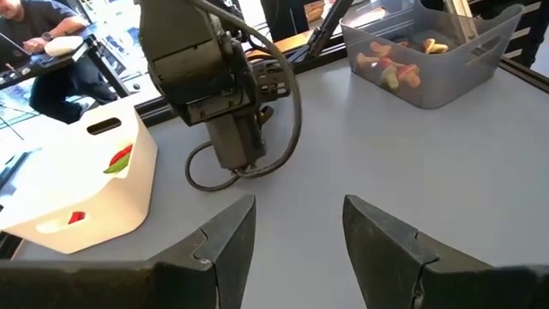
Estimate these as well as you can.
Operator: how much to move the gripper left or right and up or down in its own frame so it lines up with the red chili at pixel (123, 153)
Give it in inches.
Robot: left 10.4 / down 3.6
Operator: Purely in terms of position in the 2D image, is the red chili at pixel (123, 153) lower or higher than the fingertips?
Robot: higher
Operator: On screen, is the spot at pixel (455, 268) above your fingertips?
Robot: no
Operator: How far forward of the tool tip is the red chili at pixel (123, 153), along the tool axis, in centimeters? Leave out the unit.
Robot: 33.0
